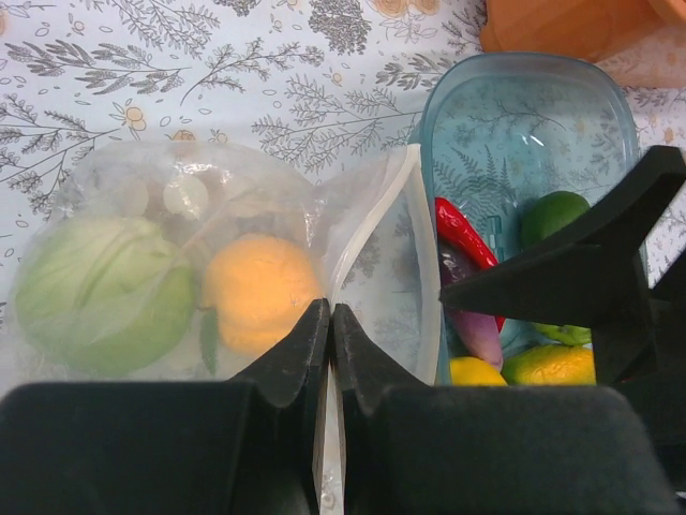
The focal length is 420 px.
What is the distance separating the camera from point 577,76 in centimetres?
37.6

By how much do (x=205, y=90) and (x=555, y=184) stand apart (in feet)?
1.25

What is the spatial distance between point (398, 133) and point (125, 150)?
232mm

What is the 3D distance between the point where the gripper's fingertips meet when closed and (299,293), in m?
0.11

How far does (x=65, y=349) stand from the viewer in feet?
0.77

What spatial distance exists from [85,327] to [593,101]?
0.47 metres

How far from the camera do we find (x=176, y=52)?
1.037 feet

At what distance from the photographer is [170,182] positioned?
11.91 inches

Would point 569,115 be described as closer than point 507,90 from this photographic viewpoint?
No

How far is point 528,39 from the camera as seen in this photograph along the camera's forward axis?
37.8cm

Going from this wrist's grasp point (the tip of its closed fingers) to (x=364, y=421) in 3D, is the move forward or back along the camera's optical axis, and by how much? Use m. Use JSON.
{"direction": "back", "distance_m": 0.105}

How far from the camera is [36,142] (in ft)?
0.93

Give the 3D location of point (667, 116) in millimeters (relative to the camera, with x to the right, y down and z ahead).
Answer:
(441, -192, 550)

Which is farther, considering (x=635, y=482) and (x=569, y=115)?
(x=569, y=115)

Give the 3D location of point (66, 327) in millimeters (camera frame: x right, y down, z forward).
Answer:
(-148, 37, 230)

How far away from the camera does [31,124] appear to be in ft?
0.92

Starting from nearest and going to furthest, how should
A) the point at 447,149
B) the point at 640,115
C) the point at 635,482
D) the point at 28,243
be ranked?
the point at 635,482, the point at 28,243, the point at 447,149, the point at 640,115

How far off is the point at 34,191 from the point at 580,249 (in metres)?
0.33

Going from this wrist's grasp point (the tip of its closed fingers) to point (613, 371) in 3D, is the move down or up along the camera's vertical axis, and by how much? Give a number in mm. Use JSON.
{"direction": "down", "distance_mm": 32}

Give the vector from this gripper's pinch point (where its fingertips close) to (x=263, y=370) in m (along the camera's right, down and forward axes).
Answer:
(-0.013, 0.004, -0.064)

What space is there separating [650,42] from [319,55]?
270 millimetres

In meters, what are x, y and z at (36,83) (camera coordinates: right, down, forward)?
(-0.202, -0.121, 0.282)

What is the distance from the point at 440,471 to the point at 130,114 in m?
0.34

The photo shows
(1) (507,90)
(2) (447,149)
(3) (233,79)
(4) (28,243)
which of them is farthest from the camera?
(1) (507,90)

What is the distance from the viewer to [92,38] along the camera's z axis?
11.59 inches

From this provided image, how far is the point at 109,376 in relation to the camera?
25.6 cm

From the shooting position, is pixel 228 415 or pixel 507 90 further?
pixel 507 90
